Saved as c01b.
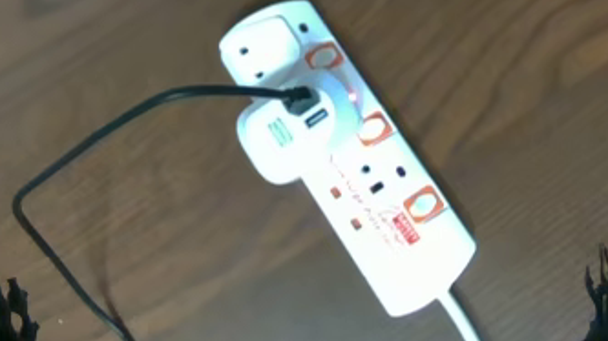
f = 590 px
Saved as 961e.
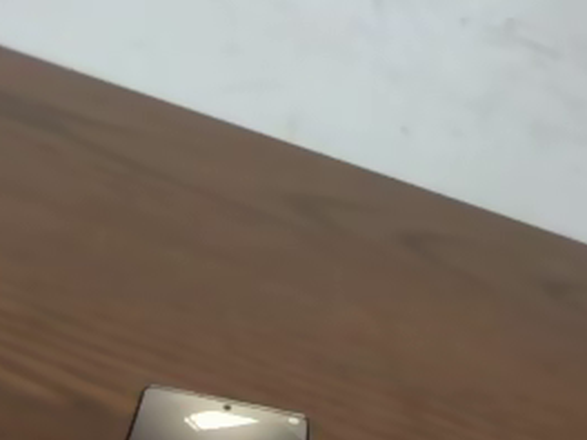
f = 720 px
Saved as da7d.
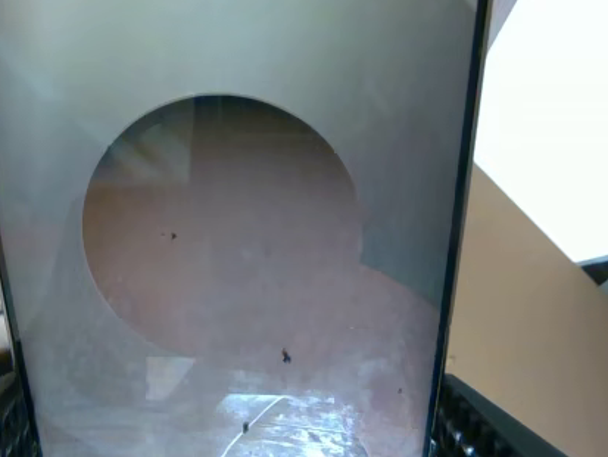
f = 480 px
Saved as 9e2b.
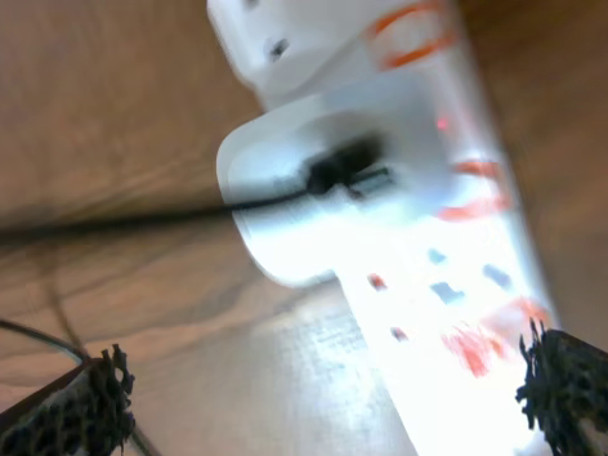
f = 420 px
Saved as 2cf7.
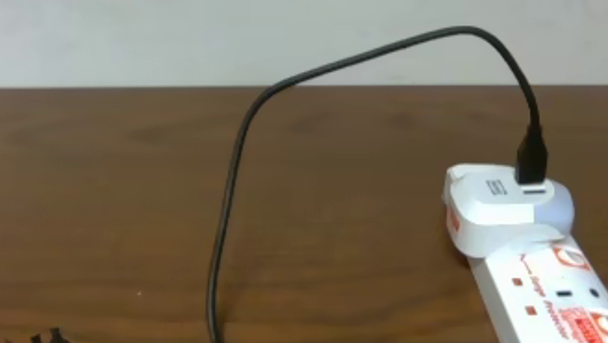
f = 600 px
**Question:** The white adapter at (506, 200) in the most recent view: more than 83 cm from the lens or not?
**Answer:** no

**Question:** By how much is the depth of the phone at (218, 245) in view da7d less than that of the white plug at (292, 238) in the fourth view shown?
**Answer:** 5.0 cm

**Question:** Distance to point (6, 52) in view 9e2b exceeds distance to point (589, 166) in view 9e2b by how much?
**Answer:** about 3.9 cm

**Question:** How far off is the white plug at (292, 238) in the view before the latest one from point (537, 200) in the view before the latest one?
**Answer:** about 10.3 cm

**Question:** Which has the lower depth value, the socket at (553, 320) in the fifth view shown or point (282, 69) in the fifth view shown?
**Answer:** the socket at (553, 320) in the fifth view shown

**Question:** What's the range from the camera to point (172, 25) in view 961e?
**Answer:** about 60.0 cm

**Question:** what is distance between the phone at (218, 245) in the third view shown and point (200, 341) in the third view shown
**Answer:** about 1.8 cm

